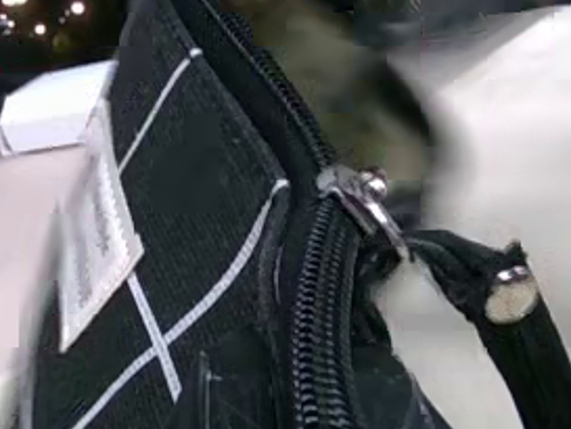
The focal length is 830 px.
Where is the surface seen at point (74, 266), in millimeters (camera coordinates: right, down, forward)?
(-44, 11, 169)

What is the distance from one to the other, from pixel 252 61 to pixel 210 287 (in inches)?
1.56

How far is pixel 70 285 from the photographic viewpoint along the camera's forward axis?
168mm

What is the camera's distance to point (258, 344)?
8.1 cm

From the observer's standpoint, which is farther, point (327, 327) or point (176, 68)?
point (176, 68)

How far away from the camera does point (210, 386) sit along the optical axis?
0.243 feet

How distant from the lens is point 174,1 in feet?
0.544

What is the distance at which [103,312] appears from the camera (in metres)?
0.150

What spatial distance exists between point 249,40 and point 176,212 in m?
0.031

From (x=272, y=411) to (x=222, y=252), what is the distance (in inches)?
1.95

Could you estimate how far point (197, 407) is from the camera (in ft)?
0.236

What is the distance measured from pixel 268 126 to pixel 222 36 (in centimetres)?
3.0

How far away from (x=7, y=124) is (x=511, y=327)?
1.959ft

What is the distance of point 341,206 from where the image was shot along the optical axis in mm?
101

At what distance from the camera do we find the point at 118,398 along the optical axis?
0.132 metres

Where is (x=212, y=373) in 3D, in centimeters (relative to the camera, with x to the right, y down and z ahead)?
(-0.7, 1.5, 7.6)

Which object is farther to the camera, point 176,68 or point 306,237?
point 176,68

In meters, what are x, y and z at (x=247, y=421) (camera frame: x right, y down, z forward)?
(-0.003, 0.018, 0.071)

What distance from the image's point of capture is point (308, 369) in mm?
74

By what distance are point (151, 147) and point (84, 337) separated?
0.038m
